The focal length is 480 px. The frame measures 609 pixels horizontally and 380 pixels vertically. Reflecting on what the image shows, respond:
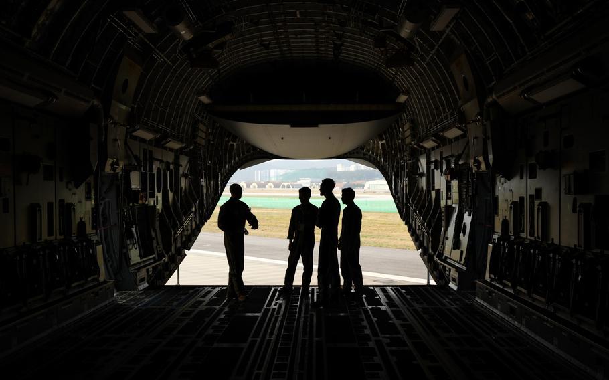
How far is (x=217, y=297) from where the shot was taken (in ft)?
28.6

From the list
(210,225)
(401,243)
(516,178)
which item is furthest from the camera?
(210,225)

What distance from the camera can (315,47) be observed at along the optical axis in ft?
39.4

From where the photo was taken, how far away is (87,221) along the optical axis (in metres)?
7.96

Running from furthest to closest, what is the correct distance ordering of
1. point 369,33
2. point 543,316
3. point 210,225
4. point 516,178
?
point 210,225 → point 369,33 → point 516,178 → point 543,316

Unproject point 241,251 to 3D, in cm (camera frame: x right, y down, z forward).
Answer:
(-110, 108, 841)

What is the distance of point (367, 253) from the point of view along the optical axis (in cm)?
3253

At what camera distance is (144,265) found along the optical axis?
9.56m

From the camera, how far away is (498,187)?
8.01m

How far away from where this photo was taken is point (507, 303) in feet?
22.4

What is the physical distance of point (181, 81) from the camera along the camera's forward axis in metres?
11.5

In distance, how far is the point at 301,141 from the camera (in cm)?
1466

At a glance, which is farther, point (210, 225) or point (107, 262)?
point (210, 225)

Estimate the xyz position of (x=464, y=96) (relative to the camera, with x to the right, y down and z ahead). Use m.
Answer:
(2.83, -1.65, 8.57)

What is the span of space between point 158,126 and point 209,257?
1896 centimetres

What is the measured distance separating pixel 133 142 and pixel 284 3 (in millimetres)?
4009

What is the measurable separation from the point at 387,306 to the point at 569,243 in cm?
310

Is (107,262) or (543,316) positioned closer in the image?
(543,316)

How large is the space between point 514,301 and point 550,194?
1.54m

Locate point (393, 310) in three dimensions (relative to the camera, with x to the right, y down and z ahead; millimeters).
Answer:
(1396, 1902, 7621)

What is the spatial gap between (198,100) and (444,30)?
282 inches

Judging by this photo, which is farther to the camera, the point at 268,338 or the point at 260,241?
the point at 260,241

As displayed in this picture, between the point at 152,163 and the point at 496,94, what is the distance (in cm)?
722
